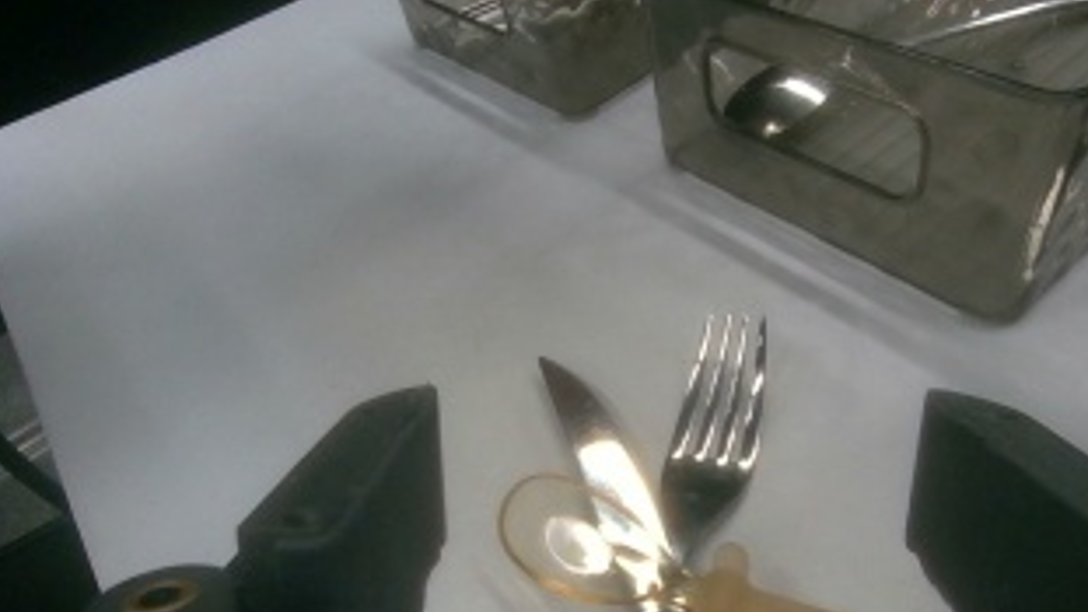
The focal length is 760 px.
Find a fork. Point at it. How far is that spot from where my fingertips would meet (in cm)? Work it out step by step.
Where the fingertips would meet: pixel (667, 430), depth ~ 11.2 cm
Fork: pixel (715, 438), depth ~ 21.6 cm
Forward = object depth - fingertip depth = 21.6 - 11.2 = 10.4 cm
Right of the fingertips ~ 2.2 cm
Down from the fingertips ~ 0.9 cm
Total distance = sqrt(forward**2 + right**2 + down**2) = sqrt(10.4**2 + 2.2**2 + 0.9**2) = 10.7 cm
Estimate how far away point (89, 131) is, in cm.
41.7
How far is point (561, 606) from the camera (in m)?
0.193
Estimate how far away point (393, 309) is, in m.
0.279
